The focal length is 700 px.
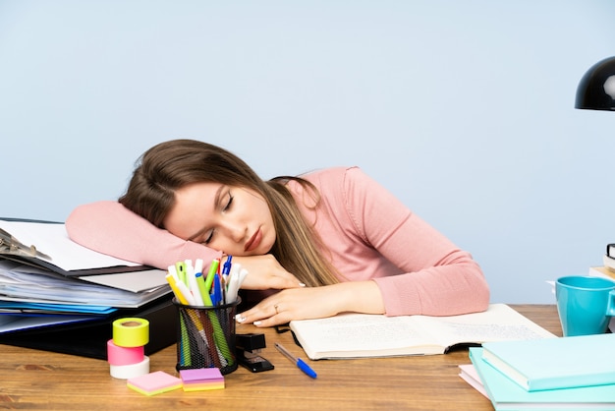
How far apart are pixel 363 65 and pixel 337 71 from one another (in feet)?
0.29

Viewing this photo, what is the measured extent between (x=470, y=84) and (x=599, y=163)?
0.54m

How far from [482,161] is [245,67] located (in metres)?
0.89

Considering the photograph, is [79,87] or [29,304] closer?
[29,304]

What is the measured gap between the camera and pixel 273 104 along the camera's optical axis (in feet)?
7.95

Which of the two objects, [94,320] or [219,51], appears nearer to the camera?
[94,320]

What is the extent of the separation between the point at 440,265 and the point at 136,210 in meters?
0.62

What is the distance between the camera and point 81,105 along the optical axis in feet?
8.08

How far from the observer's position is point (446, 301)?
120 cm

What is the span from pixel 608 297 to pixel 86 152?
1947 mm

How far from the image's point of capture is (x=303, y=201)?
5.19 feet

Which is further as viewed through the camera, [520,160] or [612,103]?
[520,160]

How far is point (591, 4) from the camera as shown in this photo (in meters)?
2.39

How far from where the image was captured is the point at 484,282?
1.27 metres

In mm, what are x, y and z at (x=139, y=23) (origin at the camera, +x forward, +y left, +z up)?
(2410, 580, 627)

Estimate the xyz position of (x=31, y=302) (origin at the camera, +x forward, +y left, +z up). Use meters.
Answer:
(1.05, 0.41, -0.15)

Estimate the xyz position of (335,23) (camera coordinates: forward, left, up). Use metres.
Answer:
(2.39, -0.10, 0.62)

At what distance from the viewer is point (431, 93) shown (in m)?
2.42

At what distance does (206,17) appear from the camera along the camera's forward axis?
7.86ft

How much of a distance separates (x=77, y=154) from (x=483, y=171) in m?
1.44

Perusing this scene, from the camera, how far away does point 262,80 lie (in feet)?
7.93
